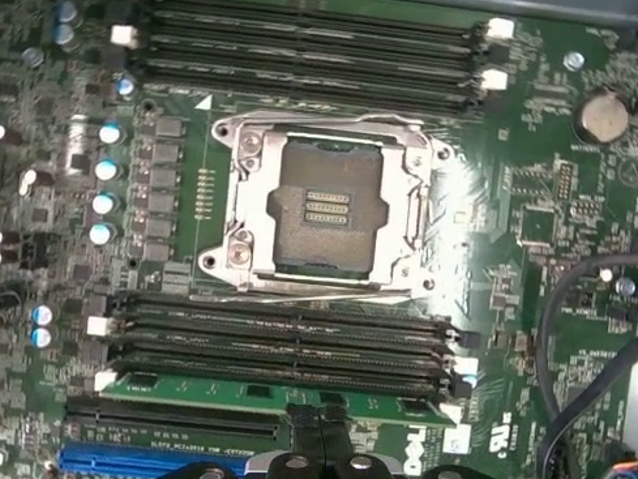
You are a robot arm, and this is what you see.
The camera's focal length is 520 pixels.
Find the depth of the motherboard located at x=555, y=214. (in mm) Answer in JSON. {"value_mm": 231}
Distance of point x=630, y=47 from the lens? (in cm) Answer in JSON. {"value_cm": 23.0}
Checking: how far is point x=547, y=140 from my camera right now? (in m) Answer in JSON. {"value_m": 0.229}
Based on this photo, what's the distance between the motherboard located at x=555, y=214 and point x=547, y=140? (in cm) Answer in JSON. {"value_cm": 3.3}
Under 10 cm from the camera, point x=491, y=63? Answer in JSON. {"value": false}
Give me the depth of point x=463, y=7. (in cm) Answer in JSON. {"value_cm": 22.2}
